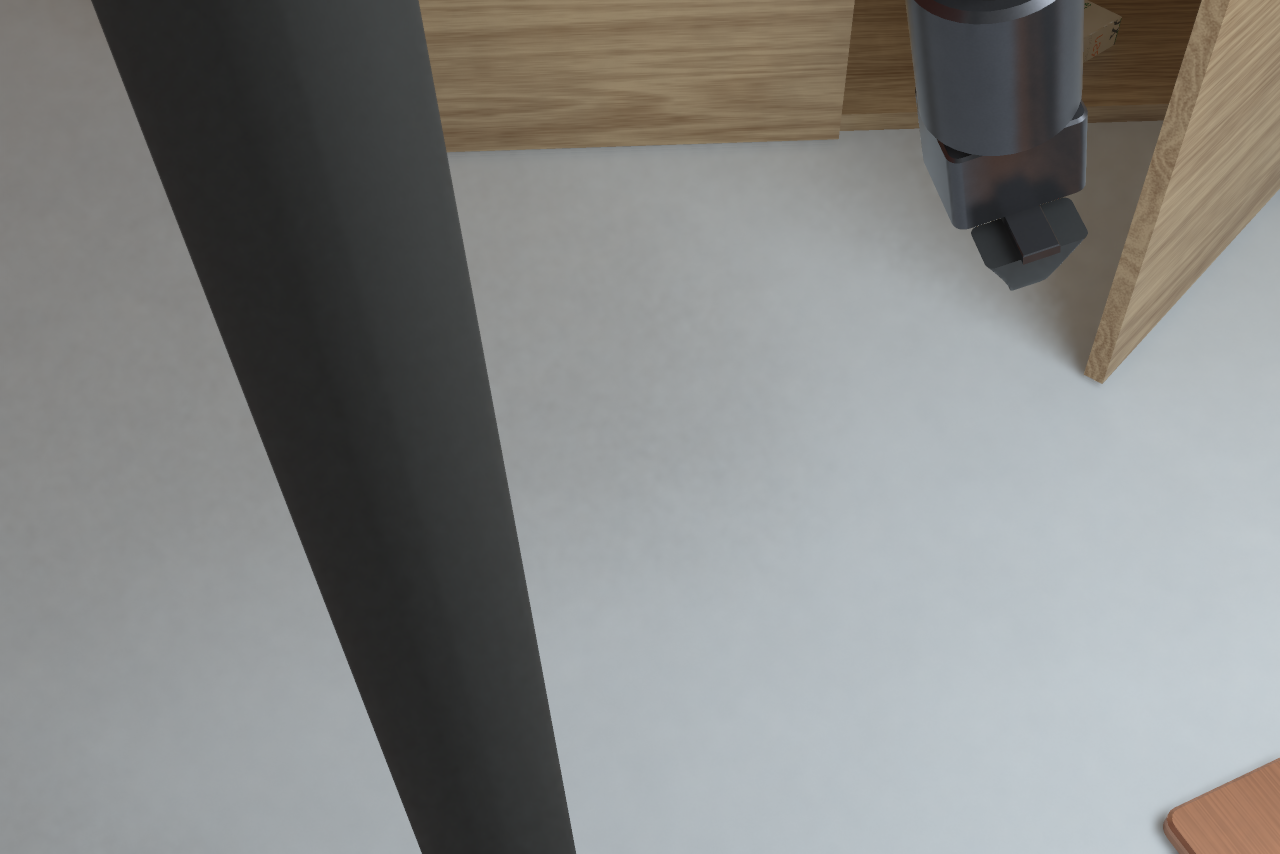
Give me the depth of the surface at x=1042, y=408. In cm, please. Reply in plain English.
92.2 cm from the camera.
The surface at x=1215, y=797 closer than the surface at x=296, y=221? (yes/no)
No.
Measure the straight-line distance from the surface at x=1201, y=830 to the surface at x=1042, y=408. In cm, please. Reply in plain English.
I'd say 30.8 cm.
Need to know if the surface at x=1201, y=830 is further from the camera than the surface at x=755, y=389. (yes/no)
No.
